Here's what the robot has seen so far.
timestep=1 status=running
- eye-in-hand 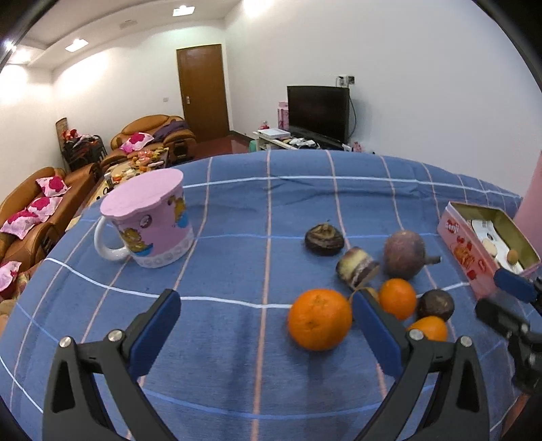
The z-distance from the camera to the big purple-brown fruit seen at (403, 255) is sixteen centimetres.
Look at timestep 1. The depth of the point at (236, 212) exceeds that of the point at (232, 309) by eleven centimetres.
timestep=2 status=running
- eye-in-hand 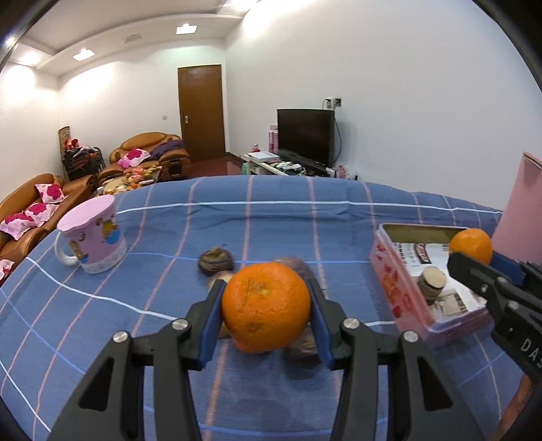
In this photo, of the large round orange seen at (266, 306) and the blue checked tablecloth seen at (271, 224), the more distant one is the blue checked tablecloth.
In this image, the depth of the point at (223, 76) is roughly three hundred thirty-four centimetres.
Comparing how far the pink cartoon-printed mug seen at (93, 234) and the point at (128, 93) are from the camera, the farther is the point at (128, 93).
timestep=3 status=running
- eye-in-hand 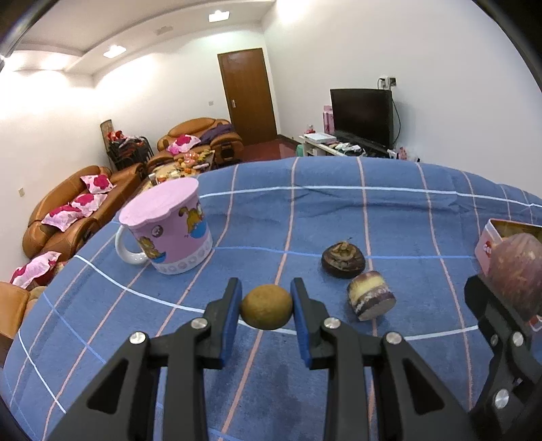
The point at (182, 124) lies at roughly three hundred twenty centimetres from the camera.
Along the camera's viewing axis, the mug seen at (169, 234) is nineteen centimetres out.
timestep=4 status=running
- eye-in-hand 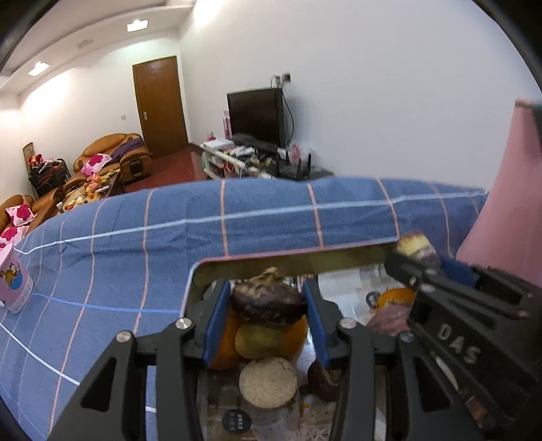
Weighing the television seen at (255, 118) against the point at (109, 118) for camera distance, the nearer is the television seen at (255, 118).
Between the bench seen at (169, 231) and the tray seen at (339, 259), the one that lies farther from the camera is the bench.
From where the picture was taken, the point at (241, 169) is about one hundred forty-five centimetres away.
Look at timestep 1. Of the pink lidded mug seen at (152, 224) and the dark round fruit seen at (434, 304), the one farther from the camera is the pink lidded mug.
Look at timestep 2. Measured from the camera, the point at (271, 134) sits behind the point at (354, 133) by eighty-seven centimetres.
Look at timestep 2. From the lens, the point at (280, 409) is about eleven centimetres away.
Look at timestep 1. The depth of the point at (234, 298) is eighteen centimetres.
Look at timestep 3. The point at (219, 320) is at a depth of eight centimetres.
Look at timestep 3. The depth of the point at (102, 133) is two hundred eighty-seven centimetres.
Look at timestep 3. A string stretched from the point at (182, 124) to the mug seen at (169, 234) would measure three hundred eighty-five centimetres.
